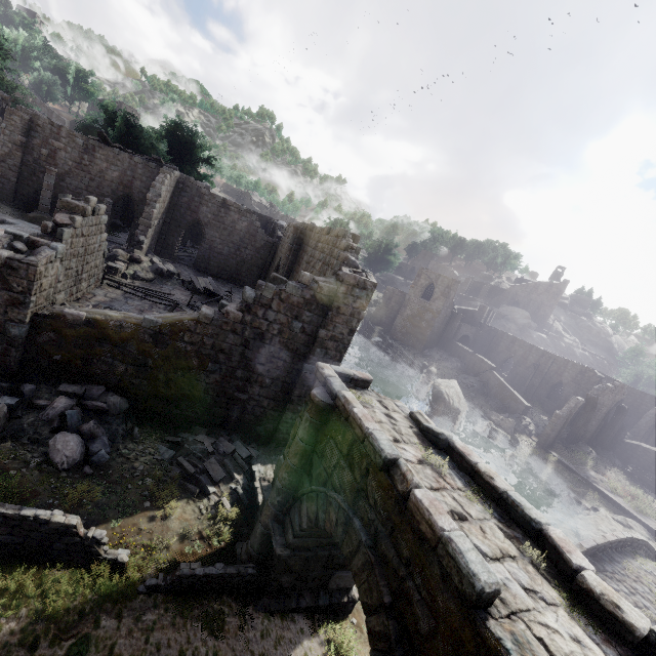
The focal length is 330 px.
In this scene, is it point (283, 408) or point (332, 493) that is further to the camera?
point (283, 408)

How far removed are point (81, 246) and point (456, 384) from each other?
34.2 meters

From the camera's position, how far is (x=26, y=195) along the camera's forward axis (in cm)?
2411

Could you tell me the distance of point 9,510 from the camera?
20.0ft

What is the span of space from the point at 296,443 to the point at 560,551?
200 inches

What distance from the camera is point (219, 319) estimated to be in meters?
11.2

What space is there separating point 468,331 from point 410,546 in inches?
2022

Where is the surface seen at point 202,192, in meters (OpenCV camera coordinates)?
(-10.31, -11.15, 26.92)

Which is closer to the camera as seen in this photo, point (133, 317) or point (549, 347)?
point (133, 317)

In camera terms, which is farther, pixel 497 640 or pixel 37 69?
pixel 37 69

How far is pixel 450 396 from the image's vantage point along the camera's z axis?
106 ft

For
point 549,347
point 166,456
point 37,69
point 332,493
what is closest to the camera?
point 332,493

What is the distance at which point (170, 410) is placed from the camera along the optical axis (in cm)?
1171

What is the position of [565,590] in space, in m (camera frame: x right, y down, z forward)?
(3.20, 3.55, 4.43)

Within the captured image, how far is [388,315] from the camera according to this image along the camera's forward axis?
5341cm

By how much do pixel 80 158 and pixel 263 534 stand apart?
29.2m

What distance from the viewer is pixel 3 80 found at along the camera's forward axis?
33594mm

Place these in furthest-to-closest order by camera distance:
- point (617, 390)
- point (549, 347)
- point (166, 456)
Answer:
1. point (549, 347)
2. point (617, 390)
3. point (166, 456)

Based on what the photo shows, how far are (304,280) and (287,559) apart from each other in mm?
7970

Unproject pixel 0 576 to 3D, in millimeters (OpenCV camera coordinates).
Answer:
(-5749, 4363, 5758)

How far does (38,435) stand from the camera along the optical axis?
8.70 m

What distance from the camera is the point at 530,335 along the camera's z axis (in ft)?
232

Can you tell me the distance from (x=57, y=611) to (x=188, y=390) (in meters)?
6.53
